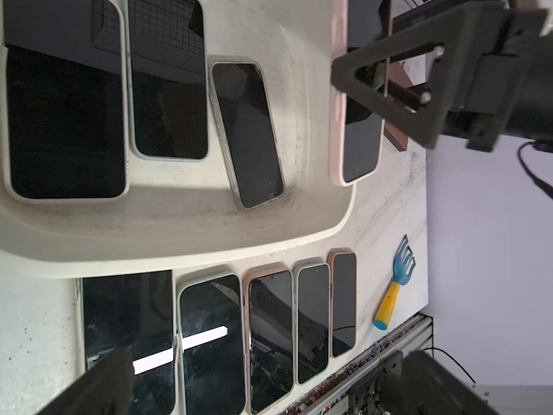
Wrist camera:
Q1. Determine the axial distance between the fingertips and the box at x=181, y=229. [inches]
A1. around 6.5 in

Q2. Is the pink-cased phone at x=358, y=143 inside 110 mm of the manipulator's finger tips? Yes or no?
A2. no

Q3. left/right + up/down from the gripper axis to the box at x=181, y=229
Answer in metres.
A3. left by 0.085 m and down by 0.049 m

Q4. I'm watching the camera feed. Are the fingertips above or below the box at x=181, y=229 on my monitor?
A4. below

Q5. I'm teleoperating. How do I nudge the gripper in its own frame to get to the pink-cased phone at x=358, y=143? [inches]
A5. right by 2.7 in, up by 1.1 in and forward by 6.3 in

